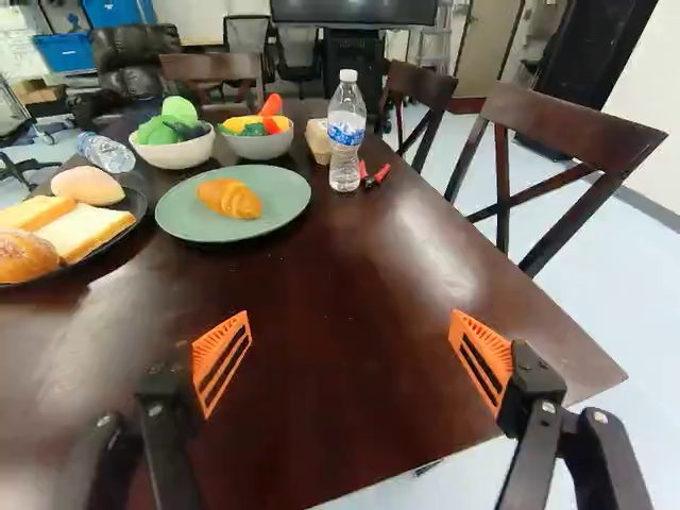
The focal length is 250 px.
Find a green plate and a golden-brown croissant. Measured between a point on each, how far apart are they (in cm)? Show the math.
Green plate: pixel (284, 191), depth ≈ 48.1 cm
Golden-brown croissant: pixel (227, 197), depth ≈ 40.7 cm
Gap across the image ≈ 7.8 cm
Depth gap = 48.1 − 40.7 = 7.4 cm
Total distance = √(gap across the image² + depth gap²) = √(7.8² + 7.4²) = 10.8 cm
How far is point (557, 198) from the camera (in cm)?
196.9
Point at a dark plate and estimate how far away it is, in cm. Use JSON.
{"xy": [133, 202], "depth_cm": 44.6}
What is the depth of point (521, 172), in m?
2.27
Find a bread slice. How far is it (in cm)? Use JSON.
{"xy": [81, 231], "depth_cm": 36.3}
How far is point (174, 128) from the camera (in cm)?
49.6
